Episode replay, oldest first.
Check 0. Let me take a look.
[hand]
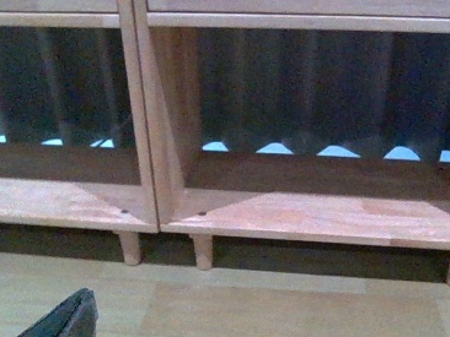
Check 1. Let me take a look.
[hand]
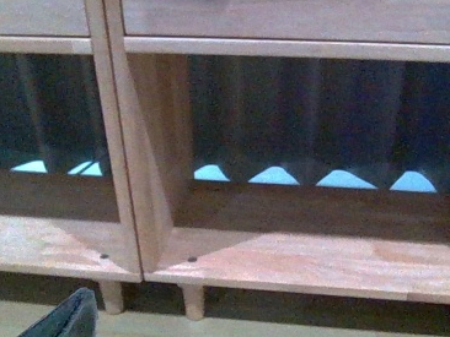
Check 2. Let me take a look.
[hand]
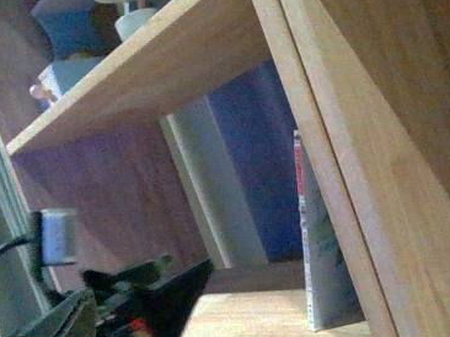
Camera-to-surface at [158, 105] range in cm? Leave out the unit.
75.4
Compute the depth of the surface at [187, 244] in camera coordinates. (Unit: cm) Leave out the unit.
88.4
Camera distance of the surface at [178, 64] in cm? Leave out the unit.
54.3
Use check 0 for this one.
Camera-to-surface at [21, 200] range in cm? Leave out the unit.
97.4
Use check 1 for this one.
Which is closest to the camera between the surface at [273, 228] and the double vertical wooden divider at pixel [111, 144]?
double vertical wooden divider at pixel [111, 144]
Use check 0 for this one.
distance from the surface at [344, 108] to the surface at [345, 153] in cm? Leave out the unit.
10.7
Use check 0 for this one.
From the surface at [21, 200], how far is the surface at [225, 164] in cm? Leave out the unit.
41.3
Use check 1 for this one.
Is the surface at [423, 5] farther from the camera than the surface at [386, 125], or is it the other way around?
surface at [386, 125]
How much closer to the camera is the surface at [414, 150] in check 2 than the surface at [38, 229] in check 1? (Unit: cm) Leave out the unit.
50.3
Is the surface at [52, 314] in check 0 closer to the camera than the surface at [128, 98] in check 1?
Yes.
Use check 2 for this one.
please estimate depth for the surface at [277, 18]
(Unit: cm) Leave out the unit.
33.1
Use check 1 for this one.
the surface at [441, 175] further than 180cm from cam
No.
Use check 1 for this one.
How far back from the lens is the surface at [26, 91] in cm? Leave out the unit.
94.1
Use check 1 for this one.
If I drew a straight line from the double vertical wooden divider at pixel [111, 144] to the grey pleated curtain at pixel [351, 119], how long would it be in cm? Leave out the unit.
46.5
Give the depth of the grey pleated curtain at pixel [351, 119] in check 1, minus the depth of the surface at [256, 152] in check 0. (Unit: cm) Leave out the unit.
-18.1
